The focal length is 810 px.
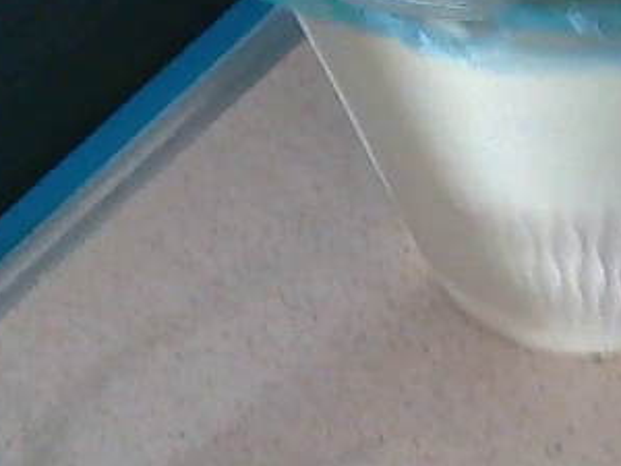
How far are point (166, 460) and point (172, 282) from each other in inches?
5.56

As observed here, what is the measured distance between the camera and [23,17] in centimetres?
65.8

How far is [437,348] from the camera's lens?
0.543 metres

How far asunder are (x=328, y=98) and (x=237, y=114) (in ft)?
0.273

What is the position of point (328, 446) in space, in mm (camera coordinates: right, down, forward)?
(11, 138, 531)

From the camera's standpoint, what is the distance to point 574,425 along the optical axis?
1.618 ft

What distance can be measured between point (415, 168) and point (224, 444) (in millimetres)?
264

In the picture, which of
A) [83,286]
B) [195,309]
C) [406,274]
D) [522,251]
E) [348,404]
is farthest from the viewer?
[83,286]

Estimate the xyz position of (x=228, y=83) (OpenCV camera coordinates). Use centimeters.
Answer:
(-7.7, -14.0, 75.8)

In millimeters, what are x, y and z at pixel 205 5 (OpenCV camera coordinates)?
(-102, -222, 781)

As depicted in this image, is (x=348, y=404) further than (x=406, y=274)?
No

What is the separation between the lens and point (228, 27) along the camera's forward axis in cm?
79.8

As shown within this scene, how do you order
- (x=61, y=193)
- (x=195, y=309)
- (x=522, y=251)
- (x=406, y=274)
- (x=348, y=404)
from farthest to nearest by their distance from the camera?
(x=61, y=193) > (x=195, y=309) > (x=406, y=274) > (x=348, y=404) > (x=522, y=251)

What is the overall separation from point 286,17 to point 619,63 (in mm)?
565

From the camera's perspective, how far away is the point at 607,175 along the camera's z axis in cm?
32.3

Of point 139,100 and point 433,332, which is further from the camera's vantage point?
point 139,100

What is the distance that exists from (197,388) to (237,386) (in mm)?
30

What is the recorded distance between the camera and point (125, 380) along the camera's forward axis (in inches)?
23.67

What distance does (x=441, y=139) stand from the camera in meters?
0.336

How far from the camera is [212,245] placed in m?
0.642

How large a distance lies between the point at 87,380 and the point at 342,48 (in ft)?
1.272

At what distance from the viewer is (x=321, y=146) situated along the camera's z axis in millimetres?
662

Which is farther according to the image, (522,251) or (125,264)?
(125,264)
